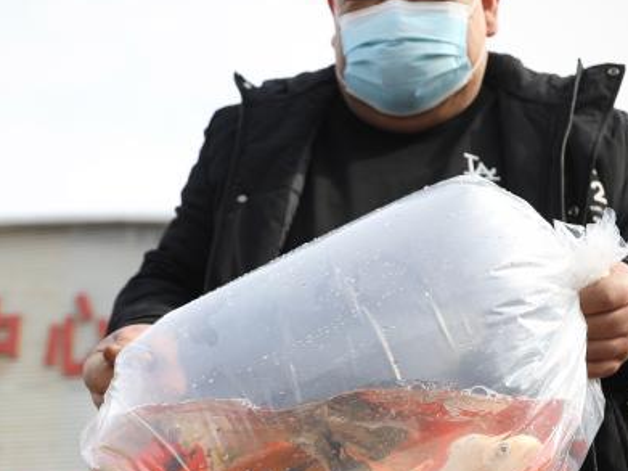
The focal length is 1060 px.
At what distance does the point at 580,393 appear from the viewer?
1.19 m

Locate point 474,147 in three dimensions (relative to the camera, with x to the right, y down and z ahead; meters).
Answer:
(0.23, -0.13, 1.58)

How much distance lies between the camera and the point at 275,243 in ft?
4.87

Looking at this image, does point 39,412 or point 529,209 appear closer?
point 529,209

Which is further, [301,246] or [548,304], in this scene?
[301,246]

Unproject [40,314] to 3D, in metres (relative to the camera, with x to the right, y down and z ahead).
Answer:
(-4.72, 1.35, 18.11)

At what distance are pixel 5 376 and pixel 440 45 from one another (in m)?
17.3

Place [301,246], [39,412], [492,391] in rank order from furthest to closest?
1. [39,412]
2. [301,246]
3. [492,391]

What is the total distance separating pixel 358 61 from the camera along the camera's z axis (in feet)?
5.32

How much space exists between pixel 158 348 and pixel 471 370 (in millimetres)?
371

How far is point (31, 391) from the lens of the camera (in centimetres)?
1766

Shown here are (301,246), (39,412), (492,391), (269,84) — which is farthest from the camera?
(39,412)

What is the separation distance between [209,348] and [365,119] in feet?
1.96

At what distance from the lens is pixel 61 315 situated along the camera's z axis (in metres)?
18.0

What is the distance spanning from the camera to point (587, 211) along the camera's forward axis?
1428mm

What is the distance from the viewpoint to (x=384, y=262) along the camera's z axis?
1.22 meters

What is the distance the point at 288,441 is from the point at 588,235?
15.9 inches

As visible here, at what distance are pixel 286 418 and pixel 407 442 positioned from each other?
13 centimetres

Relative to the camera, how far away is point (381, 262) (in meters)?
1.22

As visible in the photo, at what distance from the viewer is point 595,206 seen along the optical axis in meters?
1.43

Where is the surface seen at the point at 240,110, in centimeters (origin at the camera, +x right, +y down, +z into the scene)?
(-12, -20, 173)

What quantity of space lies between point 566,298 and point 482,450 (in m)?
0.19

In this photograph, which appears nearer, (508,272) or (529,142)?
(508,272)
